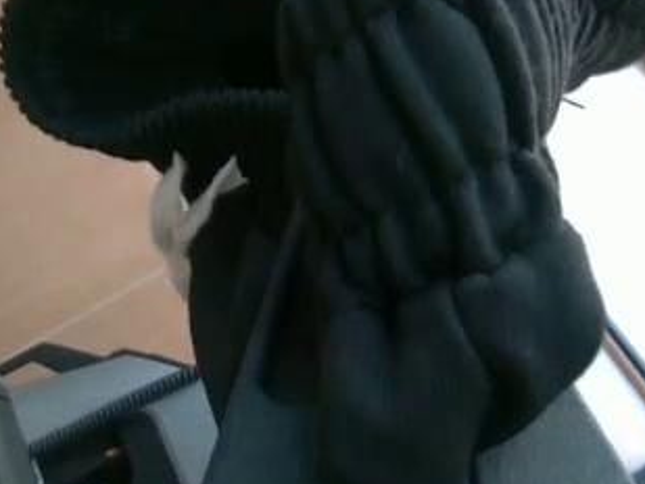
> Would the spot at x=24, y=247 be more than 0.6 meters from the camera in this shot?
yes
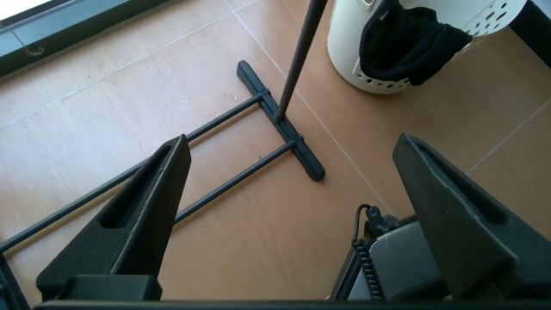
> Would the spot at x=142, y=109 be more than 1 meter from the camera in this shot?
no
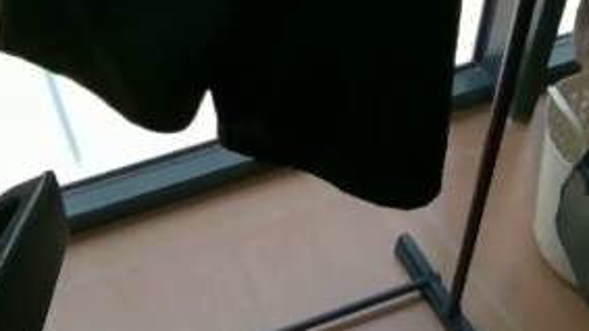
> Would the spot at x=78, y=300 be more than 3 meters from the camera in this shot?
no
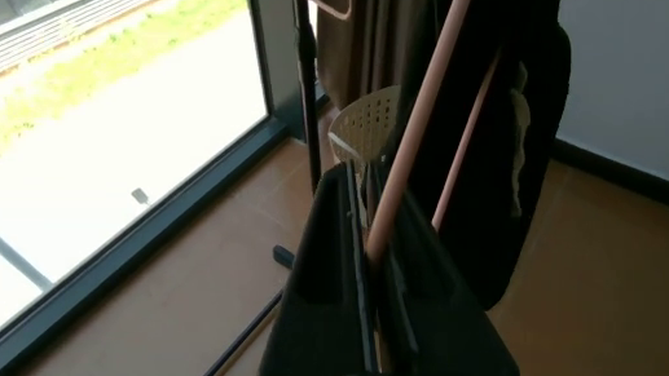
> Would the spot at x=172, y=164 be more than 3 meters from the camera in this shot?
no
